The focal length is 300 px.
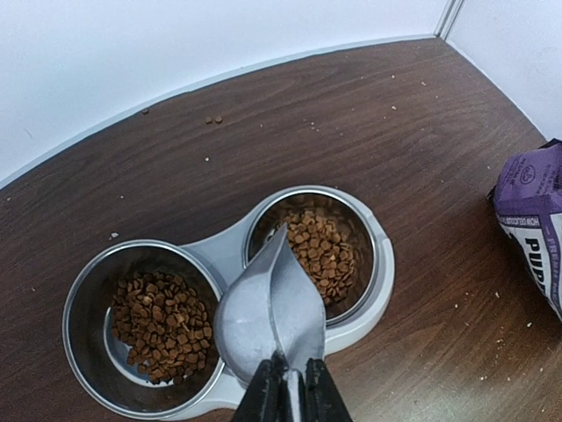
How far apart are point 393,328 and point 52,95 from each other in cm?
50.4

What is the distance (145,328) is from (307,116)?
0.317 meters

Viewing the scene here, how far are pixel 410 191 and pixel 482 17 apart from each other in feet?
1.772

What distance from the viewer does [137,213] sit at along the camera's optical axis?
30.2 cm

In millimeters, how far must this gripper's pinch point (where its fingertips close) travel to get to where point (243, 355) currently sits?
19

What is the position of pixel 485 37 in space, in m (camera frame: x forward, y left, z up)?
(0.492, -0.457, 0.425)

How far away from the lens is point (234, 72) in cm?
41.9

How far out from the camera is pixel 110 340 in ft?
0.692

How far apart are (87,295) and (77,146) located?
0.253 m

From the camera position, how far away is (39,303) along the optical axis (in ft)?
0.797

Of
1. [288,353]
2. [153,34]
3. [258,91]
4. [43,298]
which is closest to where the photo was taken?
[288,353]

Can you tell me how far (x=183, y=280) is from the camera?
0.785ft

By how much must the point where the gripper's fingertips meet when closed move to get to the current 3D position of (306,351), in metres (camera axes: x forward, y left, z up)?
(0.008, -0.005, 0.005)

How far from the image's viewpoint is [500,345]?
0.260 meters

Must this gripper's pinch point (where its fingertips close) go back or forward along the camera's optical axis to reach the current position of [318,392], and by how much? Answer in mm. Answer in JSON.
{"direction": "back", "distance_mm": 22}

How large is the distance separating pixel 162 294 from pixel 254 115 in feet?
0.846

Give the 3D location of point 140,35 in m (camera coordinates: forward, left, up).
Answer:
(0.301, 0.194, 0.241)

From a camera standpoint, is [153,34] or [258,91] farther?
[258,91]

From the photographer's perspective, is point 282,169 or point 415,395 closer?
point 415,395

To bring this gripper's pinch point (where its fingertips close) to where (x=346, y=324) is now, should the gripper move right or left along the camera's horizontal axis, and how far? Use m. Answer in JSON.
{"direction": "right", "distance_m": 0.044}

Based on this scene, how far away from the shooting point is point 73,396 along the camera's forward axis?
0.677ft

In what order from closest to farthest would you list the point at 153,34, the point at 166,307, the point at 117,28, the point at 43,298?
the point at 166,307 → the point at 43,298 → the point at 117,28 → the point at 153,34

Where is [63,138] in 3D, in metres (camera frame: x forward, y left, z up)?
(0.343, 0.337, 0.122)

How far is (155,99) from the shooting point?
0.385 meters

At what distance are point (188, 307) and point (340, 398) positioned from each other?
0.193 meters

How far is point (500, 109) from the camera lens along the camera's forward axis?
45.0 cm

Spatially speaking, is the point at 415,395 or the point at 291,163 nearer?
the point at 415,395
